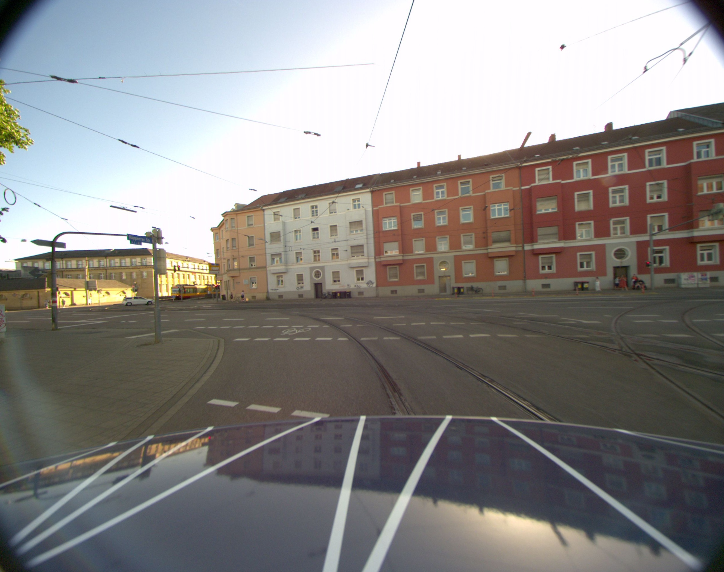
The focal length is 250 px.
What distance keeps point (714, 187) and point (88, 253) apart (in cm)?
12577

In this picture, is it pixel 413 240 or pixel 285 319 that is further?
pixel 413 240

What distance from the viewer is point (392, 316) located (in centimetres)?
1277

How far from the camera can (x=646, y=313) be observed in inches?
390

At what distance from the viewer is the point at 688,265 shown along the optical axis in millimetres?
25457

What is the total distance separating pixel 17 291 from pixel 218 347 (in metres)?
72.0

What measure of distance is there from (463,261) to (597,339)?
87.9 feet

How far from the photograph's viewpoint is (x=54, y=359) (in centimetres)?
716

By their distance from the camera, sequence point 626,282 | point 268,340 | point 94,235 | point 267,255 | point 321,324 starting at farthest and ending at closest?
1. point 267,255
2. point 626,282
3. point 94,235
4. point 321,324
5. point 268,340

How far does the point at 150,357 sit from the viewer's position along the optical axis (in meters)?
6.96

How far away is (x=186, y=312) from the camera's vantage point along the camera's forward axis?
2278 cm

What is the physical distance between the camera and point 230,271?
42.6 meters

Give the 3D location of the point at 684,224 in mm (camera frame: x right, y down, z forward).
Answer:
(32140, -6450, 25458)

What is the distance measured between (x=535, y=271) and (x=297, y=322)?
28.9 metres

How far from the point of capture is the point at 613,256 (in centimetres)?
2723

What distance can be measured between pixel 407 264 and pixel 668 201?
1061 inches

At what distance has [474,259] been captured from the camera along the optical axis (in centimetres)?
3146

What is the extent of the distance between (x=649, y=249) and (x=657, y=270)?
2270 millimetres

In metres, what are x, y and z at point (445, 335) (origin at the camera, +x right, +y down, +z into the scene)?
(2.48, 1.41, 7.64)

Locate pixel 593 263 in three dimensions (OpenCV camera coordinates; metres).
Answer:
(25.30, -2.80, 28.01)

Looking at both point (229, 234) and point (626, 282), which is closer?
point (626, 282)

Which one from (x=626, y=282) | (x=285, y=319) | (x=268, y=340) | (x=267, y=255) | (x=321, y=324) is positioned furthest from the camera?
(x=267, y=255)

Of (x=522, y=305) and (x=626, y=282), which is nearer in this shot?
(x=522, y=305)
